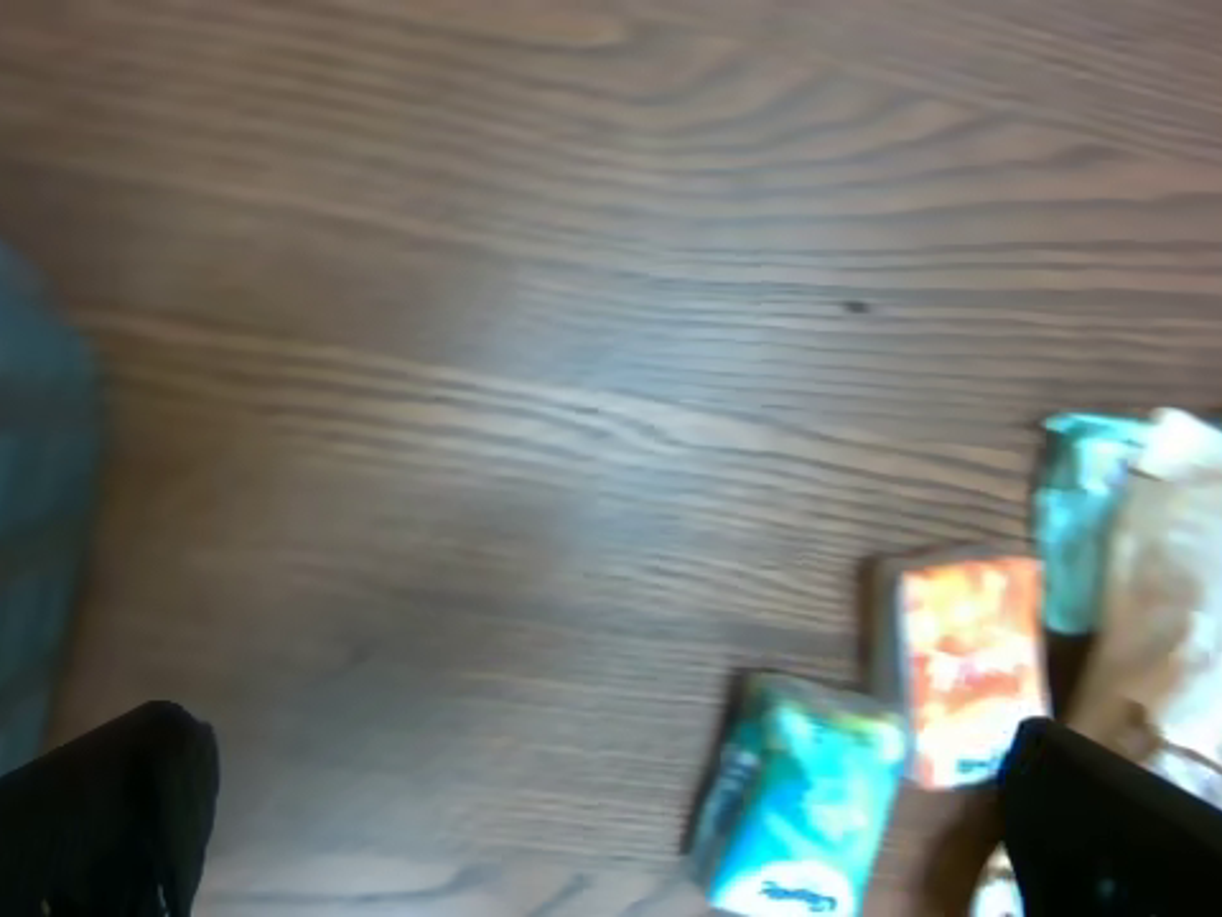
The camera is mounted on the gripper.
Locate the orange packet with one point.
(968, 668)
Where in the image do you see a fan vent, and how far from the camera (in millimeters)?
Fan vent not visible.
how far away is the teal packet at (805, 803) from the camera in this shot
Use millimeters.
256 millimetres.
